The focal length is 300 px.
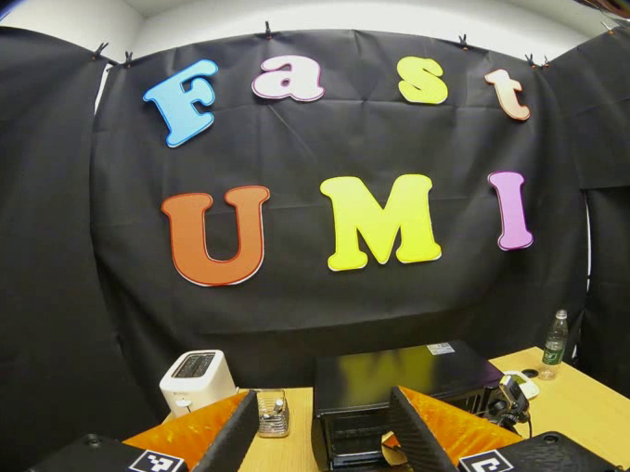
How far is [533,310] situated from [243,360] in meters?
0.94

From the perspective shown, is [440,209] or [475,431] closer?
[475,431]

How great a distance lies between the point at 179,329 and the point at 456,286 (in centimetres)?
79.2

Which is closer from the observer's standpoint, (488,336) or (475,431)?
(475,431)

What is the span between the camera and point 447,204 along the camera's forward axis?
78.6 cm

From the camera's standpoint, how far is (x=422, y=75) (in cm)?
79.7

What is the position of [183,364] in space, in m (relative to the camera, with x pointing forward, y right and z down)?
(0.551, -0.298, 0.314)

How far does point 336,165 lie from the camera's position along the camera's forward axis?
30.62 inches

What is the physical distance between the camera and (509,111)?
78.8 cm

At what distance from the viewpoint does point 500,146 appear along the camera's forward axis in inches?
31.41

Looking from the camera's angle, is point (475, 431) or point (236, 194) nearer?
point (475, 431)

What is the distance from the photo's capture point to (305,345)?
2.398 feet

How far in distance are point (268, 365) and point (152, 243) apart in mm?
502

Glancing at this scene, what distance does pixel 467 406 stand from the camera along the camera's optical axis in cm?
33.1

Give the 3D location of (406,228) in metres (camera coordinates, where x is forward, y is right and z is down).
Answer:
(0.769, 0.246, -0.026)

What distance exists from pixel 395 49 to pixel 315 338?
1.07 metres

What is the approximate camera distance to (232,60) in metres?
0.77

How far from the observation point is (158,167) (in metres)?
0.75

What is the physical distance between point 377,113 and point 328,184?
292mm

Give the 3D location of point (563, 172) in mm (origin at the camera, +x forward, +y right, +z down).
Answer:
(744, 860, -291)

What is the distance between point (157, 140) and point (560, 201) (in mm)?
1307
